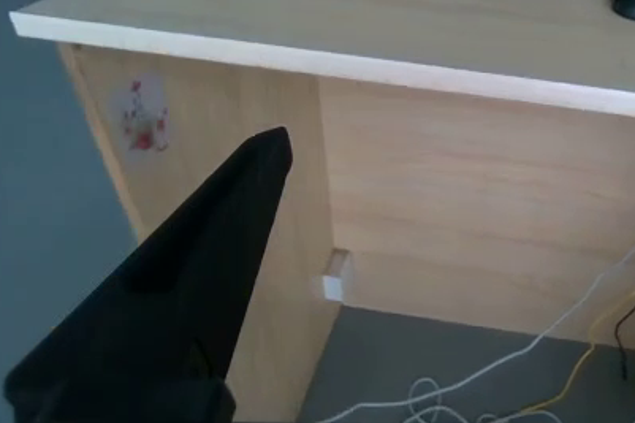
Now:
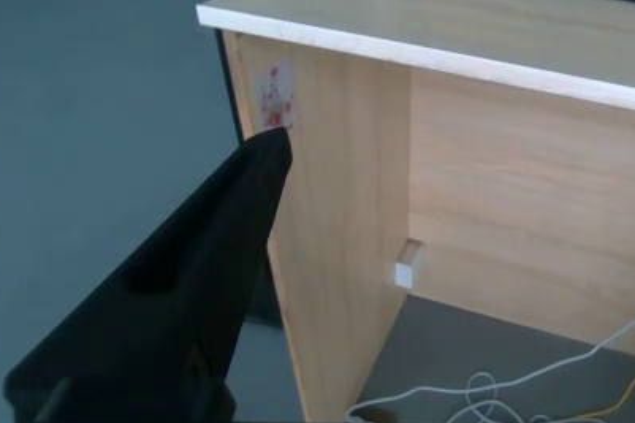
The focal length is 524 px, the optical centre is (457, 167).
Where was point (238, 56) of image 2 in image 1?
[81, 72]
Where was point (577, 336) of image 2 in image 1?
[517, 328]
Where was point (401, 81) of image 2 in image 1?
[305, 84]
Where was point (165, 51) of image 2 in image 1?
[49, 66]
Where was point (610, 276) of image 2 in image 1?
[544, 266]
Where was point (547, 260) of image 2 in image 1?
[479, 256]
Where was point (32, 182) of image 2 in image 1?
out of view
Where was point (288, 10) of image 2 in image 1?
[134, 14]
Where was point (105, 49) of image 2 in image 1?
out of view
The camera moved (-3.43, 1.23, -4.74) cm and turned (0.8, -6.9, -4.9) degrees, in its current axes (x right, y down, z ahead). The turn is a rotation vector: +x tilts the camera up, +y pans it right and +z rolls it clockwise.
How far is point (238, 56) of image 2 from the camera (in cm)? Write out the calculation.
Match in image 1: (81, 72)
Lens distortion: small
Without the rotation = (81, 72) rotated by (-0.8, 6.9, 4.9) degrees = (178, 59)
Parallax in x = 178 - 238 = -60 px
Pixels from centre = 178 - 457 = -279 px
Depth = (focal length * move right - pixels from centre * move ahead) / parallax = (524 * (-3.43) - (-279) * (-4.74)) / (-60) = (-1797.32 - 1322.46) / (-60) = -3119.78 / (-60) = 52.0 cm
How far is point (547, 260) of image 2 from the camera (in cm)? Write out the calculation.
Match in image 1: (479, 256)
Lens distortion: small
Without the rotation = (479, 256) rotated by (-0.8, 6.9, 4.9) degrees = (535, 269)
Parallax in x = 535 - 547 = -12 px
Pixels from centre = 535 - 457 = 78 px
Depth = (focal length * move right - pixels from centre * move ahead) / parallax = (524 * (-3.43) - 78 * (-4.74)) / (-12) = (-1797.32 - (-369.72)) / (-12) = -1427.6 / (-12) = 119.0 cm
